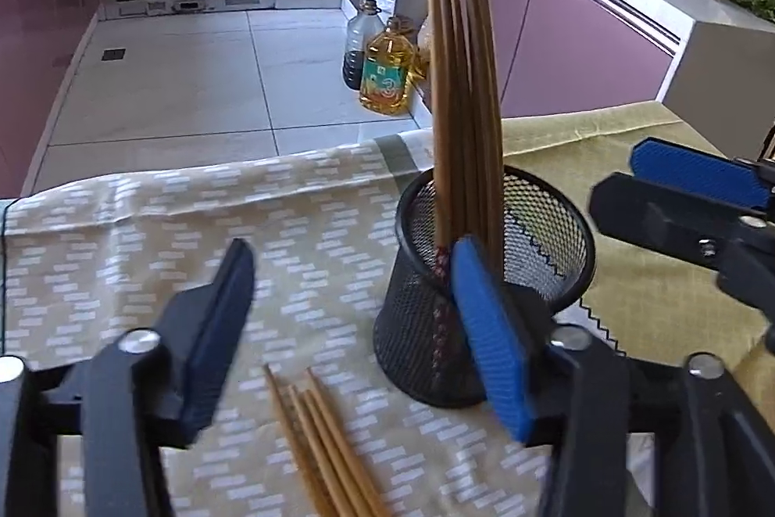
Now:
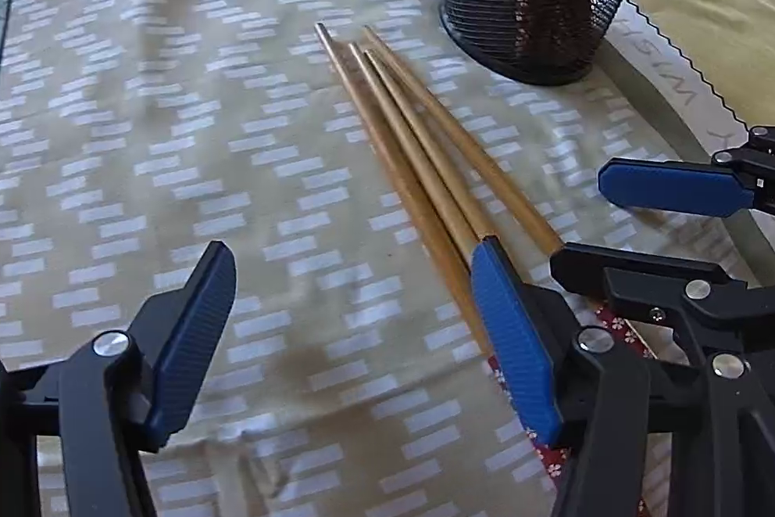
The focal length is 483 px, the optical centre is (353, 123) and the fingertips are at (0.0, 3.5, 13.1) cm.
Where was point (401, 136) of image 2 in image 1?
[324, 475]
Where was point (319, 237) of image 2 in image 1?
out of view
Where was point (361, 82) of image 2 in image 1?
[296, 424]
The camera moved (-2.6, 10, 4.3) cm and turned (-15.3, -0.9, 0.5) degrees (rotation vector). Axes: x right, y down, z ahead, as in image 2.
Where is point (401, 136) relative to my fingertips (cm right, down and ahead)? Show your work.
In image 1: (324, 475)
Lens distortion: too large to triangulate
Depth ≈ 16.7 cm
Right of the camera = (x − centre x) × depth / focal length = (401 − 353) × 16.7 / 483 = 1.7 cm
Down from the camera = (y − centre y) × depth / focal length = (136 − 123) × 16.7 / 483 = 0.4 cm
From the fingertips = (right, down, depth) − fingertips = (1.7, 0.4, 16.7) − (0.0, 3.5, 13.1) = (1.7, -3.1, 3.6) cm
Between the fingers? no
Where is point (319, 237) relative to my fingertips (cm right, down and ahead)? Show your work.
In image 1: out of view, so can't triangulate
Depth ≈ 14.4 cm
Right of the camera = (x − centre x) × depth / focal length = (319 − 353) × 14.4 / 483 = -1.0 cm
Down from the camera = (y − centre y) × depth / focal length = (237 − 123) × 14.4 / 483 = 3.4 cm
From the fingertips = (right, down, depth) − fingertips = (-1.0, 3.4, 14.4) − (0.0, 3.5, 13.1) = (-1.0, -0.1, 1.3) cm
Between the fingers? maybe
